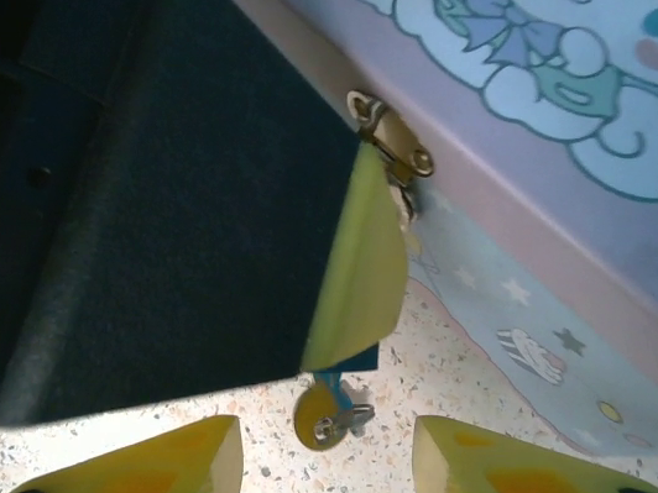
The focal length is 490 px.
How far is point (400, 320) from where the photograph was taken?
0.611 ft

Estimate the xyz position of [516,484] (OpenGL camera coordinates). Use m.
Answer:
(0.028, -0.036, -0.072)

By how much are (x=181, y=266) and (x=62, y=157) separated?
1.9 centimetres

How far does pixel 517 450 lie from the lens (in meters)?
0.074

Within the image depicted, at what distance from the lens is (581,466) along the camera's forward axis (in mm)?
69

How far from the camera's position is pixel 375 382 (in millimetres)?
183

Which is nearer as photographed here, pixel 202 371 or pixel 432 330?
pixel 202 371

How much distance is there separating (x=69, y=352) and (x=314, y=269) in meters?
0.032

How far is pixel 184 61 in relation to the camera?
58mm

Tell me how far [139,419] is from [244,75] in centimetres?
16.6

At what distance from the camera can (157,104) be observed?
2.21 inches

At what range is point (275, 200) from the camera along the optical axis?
2.53 inches

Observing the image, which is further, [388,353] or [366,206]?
[388,353]

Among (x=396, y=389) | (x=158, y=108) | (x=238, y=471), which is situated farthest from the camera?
(x=396, y=389)

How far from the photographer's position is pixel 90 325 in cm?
5.3

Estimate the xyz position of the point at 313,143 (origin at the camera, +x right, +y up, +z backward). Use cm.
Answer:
(-0.2, 1.4, -6.7)

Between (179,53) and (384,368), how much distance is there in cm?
14.9

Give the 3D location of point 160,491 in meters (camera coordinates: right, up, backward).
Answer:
(-0.024, -0.035, -0.067)

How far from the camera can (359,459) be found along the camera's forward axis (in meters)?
0.180

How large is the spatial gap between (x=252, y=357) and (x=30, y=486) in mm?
37

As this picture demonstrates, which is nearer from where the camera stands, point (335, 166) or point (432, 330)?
point (335, 166)

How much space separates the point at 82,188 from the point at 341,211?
3.4 centimetres

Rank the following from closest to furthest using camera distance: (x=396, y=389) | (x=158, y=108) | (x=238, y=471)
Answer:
(x=158, y=108) → (x=238, y=471) → (x=396, y=389)
